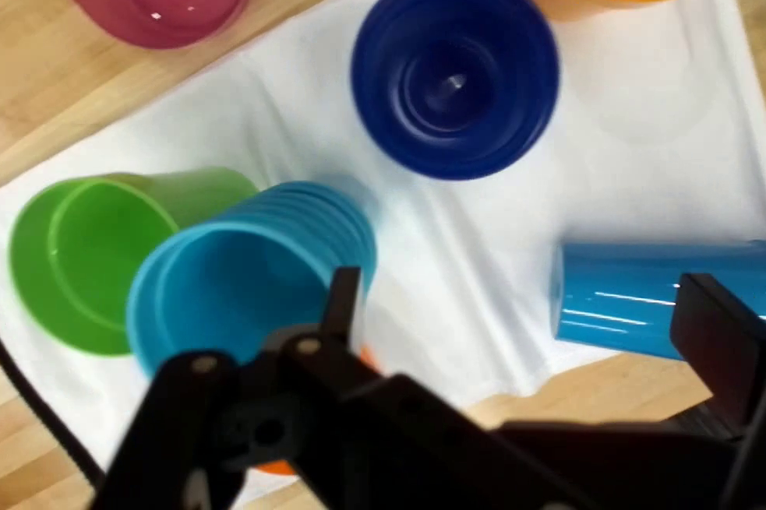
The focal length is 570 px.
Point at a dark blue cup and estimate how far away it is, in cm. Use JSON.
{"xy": [457, 55], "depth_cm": 37.5}
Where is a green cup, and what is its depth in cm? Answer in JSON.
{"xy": [100, 219], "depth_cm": 31.3}
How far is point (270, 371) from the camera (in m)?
0.112
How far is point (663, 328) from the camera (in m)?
0.341
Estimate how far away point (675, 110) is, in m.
0.386
